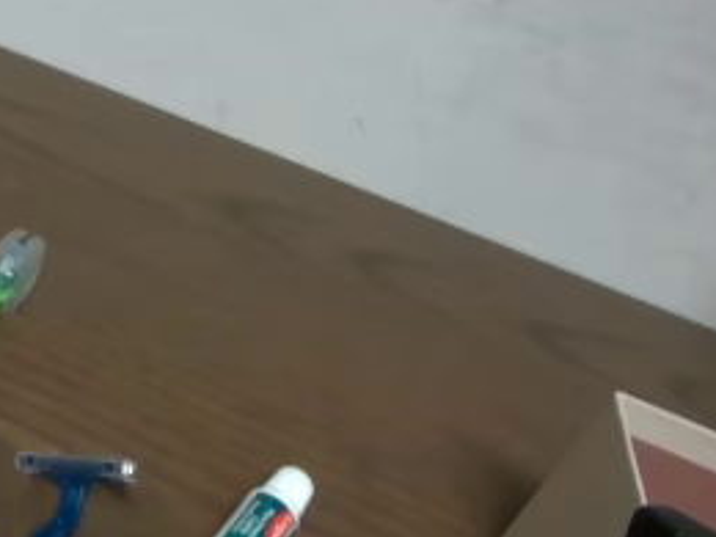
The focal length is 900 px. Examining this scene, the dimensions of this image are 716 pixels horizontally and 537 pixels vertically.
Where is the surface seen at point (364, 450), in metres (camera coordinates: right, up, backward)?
(0.001, -0.080, -0.403)

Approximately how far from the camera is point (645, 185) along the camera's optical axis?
0.625 m

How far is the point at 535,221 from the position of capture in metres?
0.640

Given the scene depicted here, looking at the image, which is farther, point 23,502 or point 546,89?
point 546,89

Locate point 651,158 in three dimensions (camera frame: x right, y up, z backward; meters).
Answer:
(0.181, 0.071, -0.615)

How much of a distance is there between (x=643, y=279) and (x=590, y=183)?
82 mm

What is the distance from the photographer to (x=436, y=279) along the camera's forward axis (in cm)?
57.1

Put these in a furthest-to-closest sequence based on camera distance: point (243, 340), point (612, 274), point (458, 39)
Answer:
point (612, 274)
point (458, 39)
point (243, 340)

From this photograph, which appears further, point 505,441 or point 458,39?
point 458,39

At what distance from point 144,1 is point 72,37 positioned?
58 mm

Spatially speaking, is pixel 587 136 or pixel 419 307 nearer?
pixel 419 307

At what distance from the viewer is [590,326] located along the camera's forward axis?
0.603 m

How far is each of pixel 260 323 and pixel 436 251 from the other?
185 millimetres

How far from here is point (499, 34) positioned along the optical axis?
578mm

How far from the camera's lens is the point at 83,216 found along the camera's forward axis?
0.459 metres

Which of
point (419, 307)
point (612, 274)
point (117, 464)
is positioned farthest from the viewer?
point (612, 274)

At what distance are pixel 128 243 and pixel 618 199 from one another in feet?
1.102

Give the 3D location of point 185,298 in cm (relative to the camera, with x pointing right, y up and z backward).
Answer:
(-8.6, -1.5, -43.9)

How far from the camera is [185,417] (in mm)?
369

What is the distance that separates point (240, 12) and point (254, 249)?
170 millimetres

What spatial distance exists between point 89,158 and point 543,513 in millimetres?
319

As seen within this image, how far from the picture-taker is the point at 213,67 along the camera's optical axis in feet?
1.945

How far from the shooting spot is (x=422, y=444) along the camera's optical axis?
42.5cm
